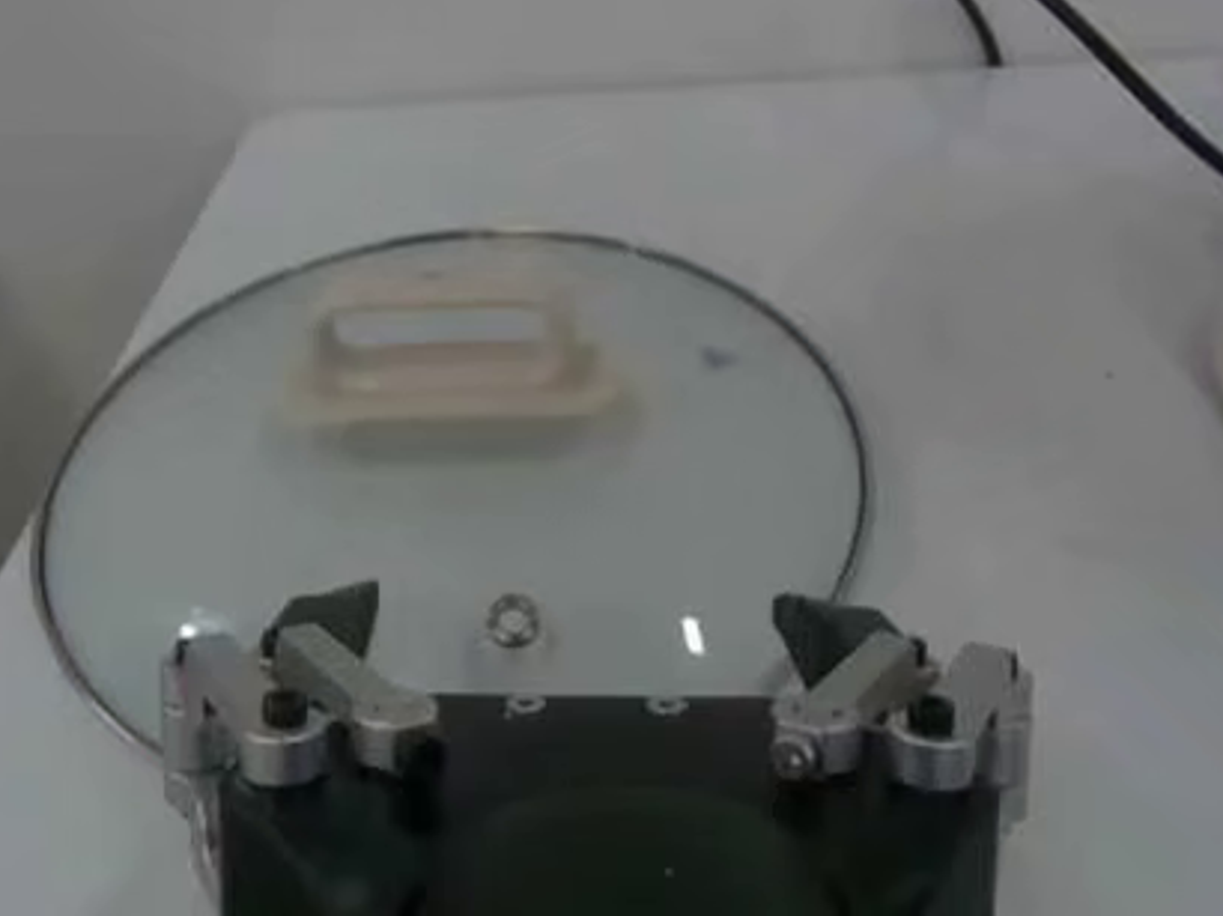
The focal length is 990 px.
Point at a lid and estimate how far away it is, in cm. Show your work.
Pixel: (517, 425)
Edges: (42, 510), (856, 441)
Apparent size = sqrt((856 - 42)**2 + (510 - 441)**2) = 817 px
Physical size ~ 27.8 cm
Depth = focal length * physical size / apparent size = 990 * 27.8 / 817 = 33.7 cm
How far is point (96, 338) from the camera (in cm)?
70.8
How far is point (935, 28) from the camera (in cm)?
57.5
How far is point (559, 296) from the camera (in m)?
0.314
